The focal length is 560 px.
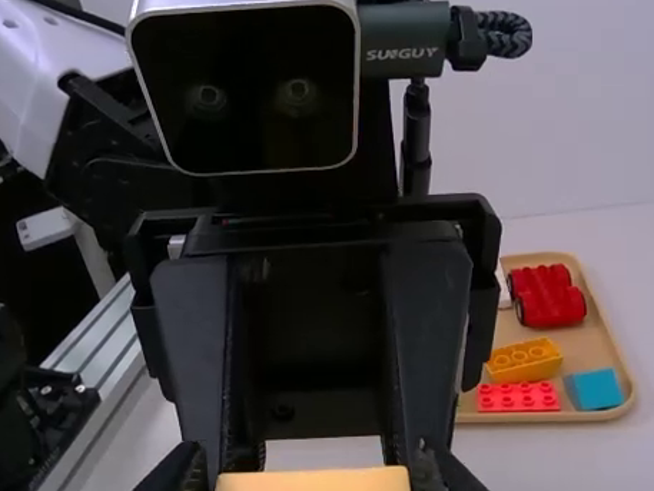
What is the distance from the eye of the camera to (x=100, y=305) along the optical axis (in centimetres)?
72.7

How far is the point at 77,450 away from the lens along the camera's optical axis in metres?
0.489

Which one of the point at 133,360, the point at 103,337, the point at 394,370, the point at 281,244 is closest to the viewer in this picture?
the point at 394,370

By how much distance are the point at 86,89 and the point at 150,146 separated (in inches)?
1.49

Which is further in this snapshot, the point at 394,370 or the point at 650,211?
the point at 650,211

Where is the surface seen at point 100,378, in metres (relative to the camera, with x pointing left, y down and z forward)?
(0.236, 0.139, 0.572)

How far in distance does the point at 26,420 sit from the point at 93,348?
191 mm

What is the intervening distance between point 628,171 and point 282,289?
0.726 meters

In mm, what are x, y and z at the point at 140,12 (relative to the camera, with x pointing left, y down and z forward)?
(31, -39, 93)

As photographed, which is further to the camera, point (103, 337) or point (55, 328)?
point (55, 328)

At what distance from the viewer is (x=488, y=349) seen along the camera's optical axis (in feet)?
0.549

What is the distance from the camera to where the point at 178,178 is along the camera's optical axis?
21.6 cm

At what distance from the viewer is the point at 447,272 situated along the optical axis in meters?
0.128

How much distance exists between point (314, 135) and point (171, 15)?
3.5cm

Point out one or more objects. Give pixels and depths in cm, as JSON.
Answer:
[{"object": "orange studded brick", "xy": [524, 358], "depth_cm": 49.6}, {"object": "red studded brick", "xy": [518, 398], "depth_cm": 46.7}]

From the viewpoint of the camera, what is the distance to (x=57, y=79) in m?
0.224

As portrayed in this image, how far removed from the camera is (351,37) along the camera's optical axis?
98 mm

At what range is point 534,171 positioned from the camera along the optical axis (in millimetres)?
752
